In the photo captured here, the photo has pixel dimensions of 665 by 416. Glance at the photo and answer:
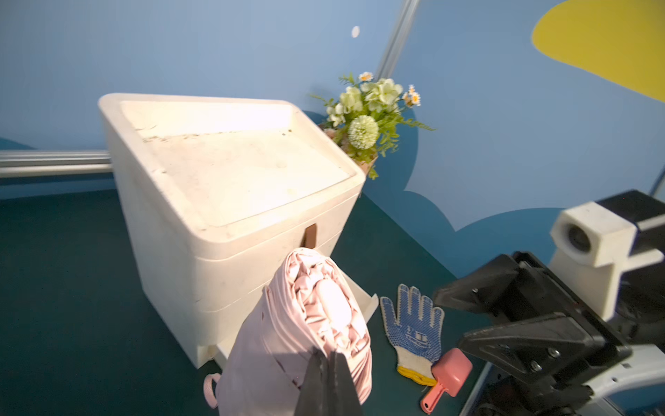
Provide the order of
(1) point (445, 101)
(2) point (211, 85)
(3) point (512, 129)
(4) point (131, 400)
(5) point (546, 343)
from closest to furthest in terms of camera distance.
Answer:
(5) point (546, 343), (4) point (131, 400), (2) point (211, 85), (3) point (512, 129), (1) point (445, 101)

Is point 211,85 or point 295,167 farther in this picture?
point 211,85

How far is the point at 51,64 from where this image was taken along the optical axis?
1.187 ft

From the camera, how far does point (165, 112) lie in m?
0.262

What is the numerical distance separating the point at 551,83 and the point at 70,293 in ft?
3.051

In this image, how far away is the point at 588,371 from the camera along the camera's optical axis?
0.552 feet

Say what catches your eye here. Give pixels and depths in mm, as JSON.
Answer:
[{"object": "blue-dotted glove", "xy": [415, 326], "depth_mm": 482}]

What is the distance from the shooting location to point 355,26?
0.615 m

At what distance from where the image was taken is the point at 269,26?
1.651 ft

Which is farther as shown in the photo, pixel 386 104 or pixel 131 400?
pixel 386 104

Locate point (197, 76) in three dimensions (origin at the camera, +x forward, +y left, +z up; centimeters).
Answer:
(48.3, 27.2, 24.4)

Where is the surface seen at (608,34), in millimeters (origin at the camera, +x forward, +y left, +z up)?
(466, -507, 298)

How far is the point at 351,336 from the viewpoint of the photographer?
0.100 m

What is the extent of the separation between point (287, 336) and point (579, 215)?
217 millimetres

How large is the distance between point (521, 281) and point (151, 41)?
0.616 metres

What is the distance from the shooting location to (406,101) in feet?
1.669

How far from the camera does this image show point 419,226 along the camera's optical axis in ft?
2.508

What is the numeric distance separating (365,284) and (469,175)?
1.322ft
